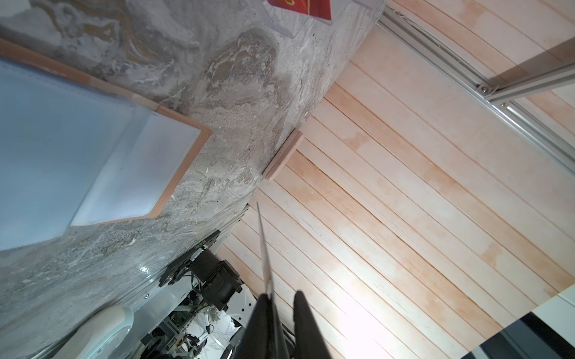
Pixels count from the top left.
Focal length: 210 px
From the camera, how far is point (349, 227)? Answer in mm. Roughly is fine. ~764 mm
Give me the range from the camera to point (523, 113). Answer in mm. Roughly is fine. ~580 mm
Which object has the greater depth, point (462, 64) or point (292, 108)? Point (462, 64)
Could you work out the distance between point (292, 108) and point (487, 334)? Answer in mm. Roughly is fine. ~991 mm
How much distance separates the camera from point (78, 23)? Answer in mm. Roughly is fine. ~86 mm
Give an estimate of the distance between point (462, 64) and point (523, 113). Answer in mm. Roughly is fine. ~200 mm
